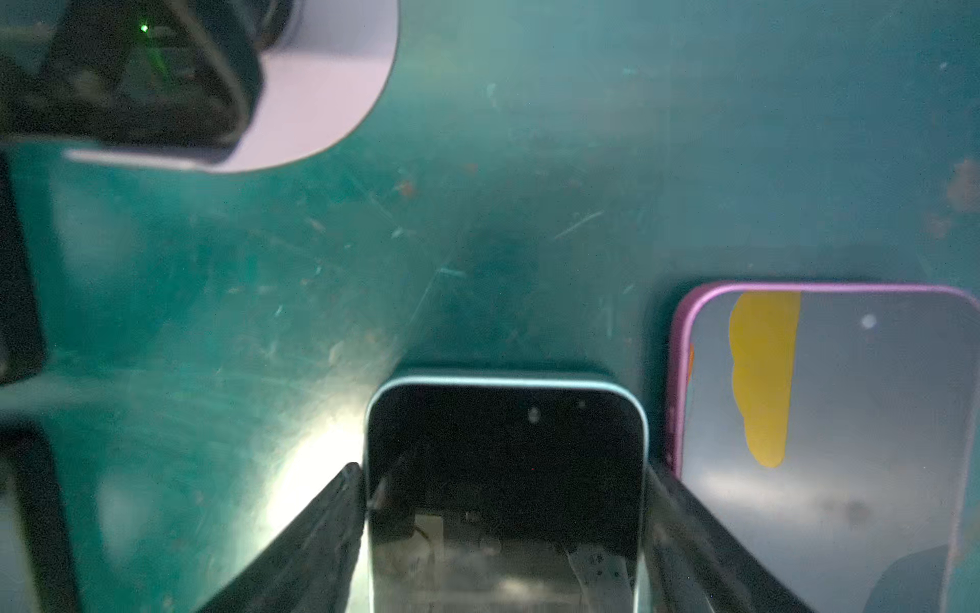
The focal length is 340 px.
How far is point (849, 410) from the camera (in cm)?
9.0
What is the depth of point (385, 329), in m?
0.09
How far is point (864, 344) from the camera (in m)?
0.09
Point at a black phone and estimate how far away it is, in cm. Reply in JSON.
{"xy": [505, 463], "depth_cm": 8.6}
